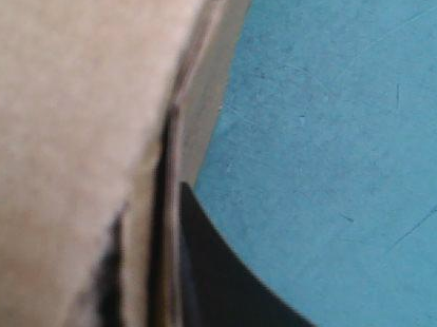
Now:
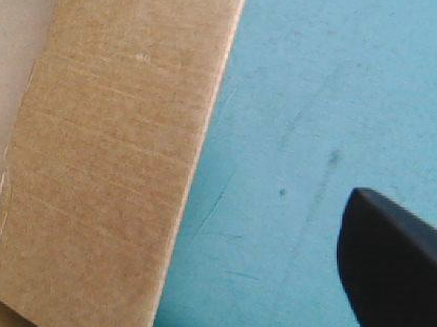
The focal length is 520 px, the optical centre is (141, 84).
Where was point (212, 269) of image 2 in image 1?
[402, 301]
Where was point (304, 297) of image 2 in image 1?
out of view
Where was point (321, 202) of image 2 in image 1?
out of view
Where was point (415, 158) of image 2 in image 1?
out of view
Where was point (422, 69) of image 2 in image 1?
out of view
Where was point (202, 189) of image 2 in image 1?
[407, 190]
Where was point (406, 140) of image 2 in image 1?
out of view
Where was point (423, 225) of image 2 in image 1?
on the gripper
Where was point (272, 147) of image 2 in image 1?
out of view
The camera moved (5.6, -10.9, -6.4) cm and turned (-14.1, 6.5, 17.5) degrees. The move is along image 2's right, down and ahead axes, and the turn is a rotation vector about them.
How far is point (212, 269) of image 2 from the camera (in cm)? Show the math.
In image 1: (402, 301)
Lens distortion: small
Without the rotation = (402, 301) rotated by (14.1, -6.5, -17.5) degrees = (351, 87)
Shift in y = 87 - 269 = -182 px
Pixels from centre = 87 - 84 = 3 px
Depth = (focal length * move down - pixels from centre * move ahead) / shift = (520 * (-10.9) - 3 * (-6.4)) / (-182) = (-5668 - (-19.2)) / (-182) = -5648.8 / (-182) = 31.0 cm
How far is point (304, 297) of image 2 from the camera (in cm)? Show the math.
In image 1: out of view, so can't triangulate
Depth by eye ≈ 31.0 cm
